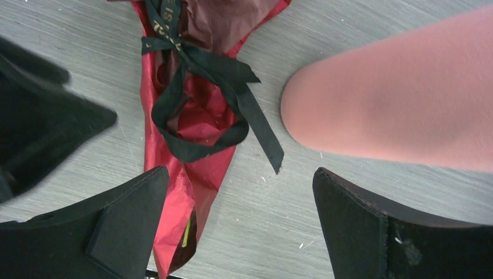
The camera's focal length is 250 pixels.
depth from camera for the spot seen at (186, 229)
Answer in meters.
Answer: Roughly 0.311 m from the viewpoint.
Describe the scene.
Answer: A shiny wrapped item tied with a ribbon lies on a grey, wood-grained surface. A smooth, rounded object sits to its right, and dark gripper parts show along the edges of the view.
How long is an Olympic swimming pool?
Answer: 50 metres
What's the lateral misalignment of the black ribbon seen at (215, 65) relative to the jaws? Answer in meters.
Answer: My estimate is 0.026 m to the left.
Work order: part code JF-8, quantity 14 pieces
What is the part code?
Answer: The part code is JF-8.
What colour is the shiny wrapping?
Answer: The shiny wrapping is red.
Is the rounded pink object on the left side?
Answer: No, the rounded pink object is on the right side.
